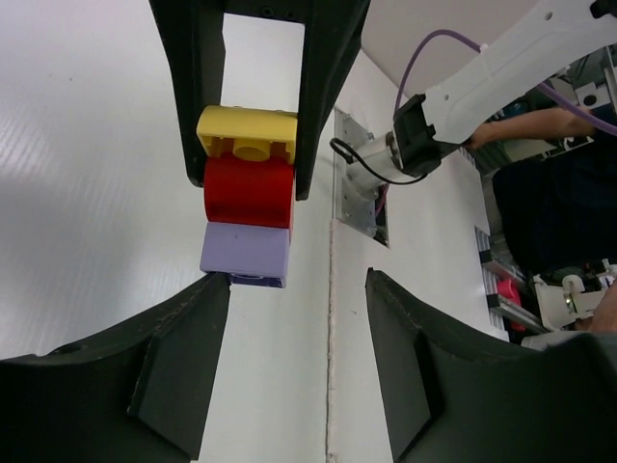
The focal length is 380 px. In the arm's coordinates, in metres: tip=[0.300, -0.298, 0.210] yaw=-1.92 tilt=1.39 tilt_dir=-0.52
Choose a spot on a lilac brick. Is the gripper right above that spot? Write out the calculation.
Lilac brick: at (252, 253)
Spot straight below the gripper: (287, 282)
Offset right in the image ≈ -0.019 m
Offset up in the image ≈ 0.007 m
Image right, in the arm's axes = (cos(yaw), sin(yaw)) = (cos(-1.92), sin(-1.92)) = (-0.342, -0.940)
Image up, in the arm's axes = (-sin(yaw), cos(yaw)) = (0.940, -0.342)
Move = offset right × image right + offset up × image up = -0.019 × (-0.342, -0.940) + 0.007 × (0.940, -0.342) = (0.013, 0.015) m
Goal = tip + move = (0.300, -0.298) + (0.013, 0.015) = (0.313, -0.283) m
Length of the move = √(0.013² + 0.015²) = 0.01985 m
Lined up (within 0.02 m)? 0.01985 < 0.02, so yes
